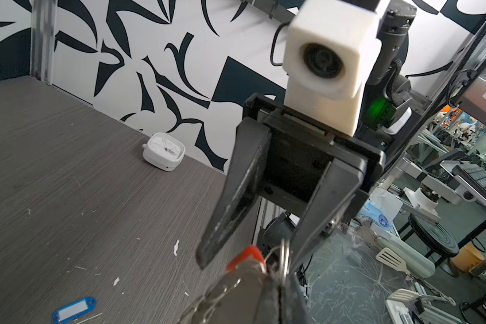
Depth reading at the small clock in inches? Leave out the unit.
25.0

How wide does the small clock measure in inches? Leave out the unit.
3.7

